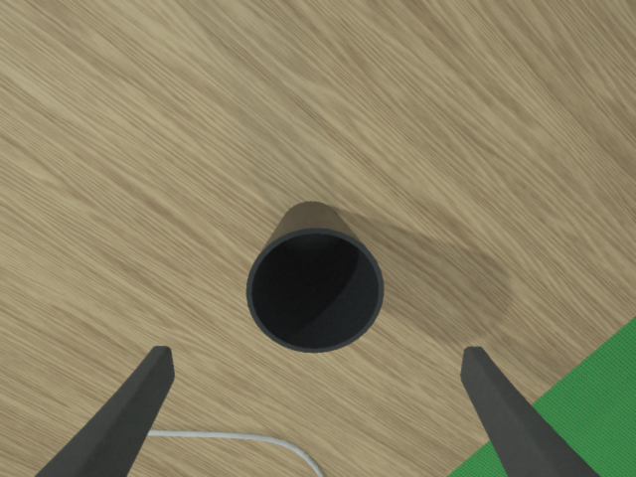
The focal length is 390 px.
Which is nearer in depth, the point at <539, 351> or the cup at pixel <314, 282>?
The cup at pixel <314, 282> is closer.

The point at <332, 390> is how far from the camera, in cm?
Estimated at 36.7 cm.

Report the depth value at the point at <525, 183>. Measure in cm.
Its depth is about 31.0 cm.

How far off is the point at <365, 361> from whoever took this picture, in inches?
About 14.1 in.

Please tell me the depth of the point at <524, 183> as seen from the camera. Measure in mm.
Depth: 310 mm.

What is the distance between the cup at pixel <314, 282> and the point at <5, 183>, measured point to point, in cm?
Roughly 24.8 cm in a straight line.

